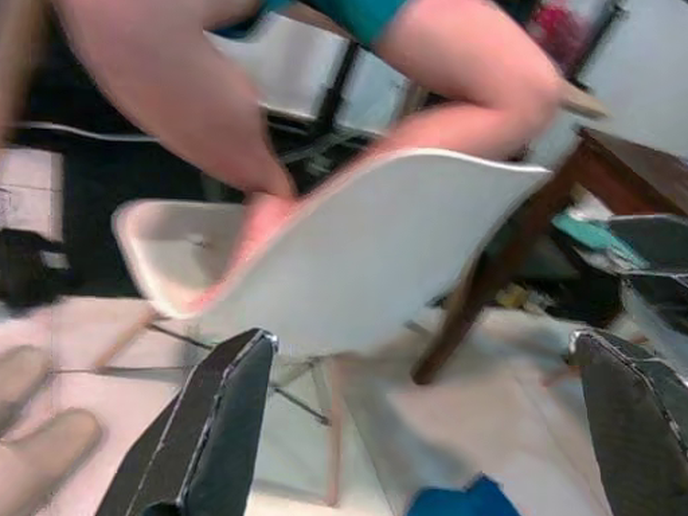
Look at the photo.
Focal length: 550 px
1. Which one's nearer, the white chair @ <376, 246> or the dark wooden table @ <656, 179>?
The white chair
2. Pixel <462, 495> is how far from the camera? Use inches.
About 41.5 in
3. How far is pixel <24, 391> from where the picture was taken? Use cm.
About 92.0 cm
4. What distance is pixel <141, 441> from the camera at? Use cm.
About 7.9 cm
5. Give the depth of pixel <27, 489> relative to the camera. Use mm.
About 804 mm
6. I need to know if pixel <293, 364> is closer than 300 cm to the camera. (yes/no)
Yes
